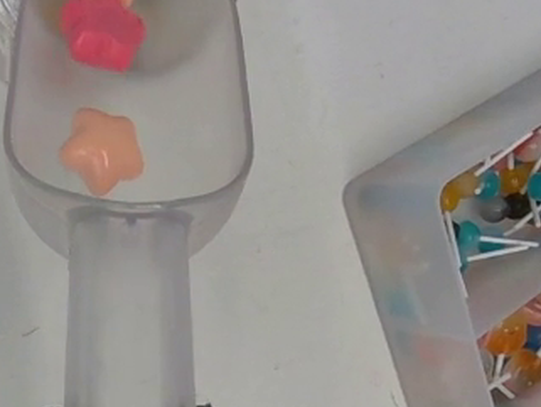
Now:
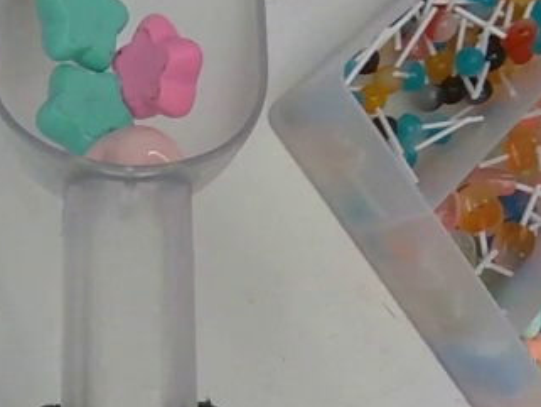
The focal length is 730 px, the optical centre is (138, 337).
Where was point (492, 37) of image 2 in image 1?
out of view
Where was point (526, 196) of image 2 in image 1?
out of view
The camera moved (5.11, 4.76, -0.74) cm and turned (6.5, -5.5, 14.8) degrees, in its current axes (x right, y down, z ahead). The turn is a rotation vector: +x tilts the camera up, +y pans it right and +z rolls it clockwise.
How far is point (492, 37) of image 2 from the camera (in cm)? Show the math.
Match in image 1: out of view, so can't triangulate
Depth by eye ≈ 36.2 cm
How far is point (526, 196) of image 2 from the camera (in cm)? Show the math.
Match in image 1: out of view, so can't triangulate
Depth by eye ≈ 35.9 cm
